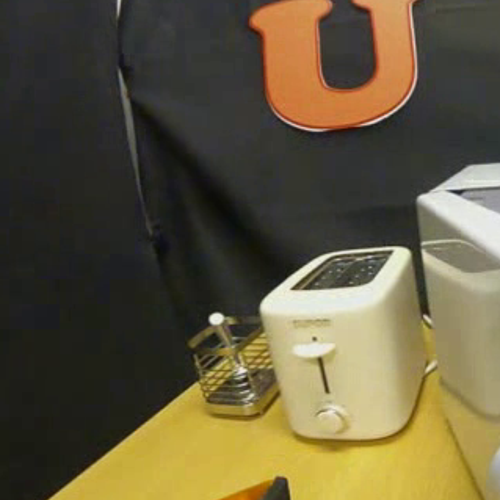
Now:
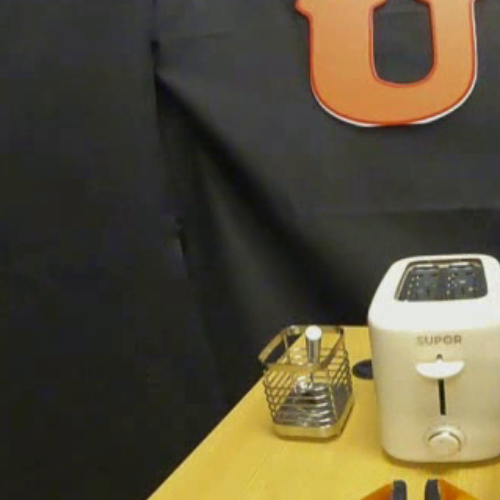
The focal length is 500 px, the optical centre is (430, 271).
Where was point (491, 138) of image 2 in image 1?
[437, 134]
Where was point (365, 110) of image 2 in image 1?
[316, 116]
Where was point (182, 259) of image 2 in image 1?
[161, 261]
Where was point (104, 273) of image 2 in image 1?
[89, 276]
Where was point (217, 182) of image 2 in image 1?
[188, 190]
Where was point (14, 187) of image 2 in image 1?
[6, 204]
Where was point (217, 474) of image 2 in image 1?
[156, 443]
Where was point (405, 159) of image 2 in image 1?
[352, 159]
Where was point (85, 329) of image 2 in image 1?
[73, 326]
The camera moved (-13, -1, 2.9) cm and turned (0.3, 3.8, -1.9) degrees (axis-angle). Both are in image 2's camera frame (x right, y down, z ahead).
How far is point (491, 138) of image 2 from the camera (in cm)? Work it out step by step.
Same point in image 1: (437, 134)
Lens distortion: too large to triangulate
Estimated depth ≈ 73.2 cm
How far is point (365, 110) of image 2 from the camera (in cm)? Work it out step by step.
Same point in image 1: (316, 116)
Lens distortion: too large to triangulate
Estimated depth ≈ 71.8 cm
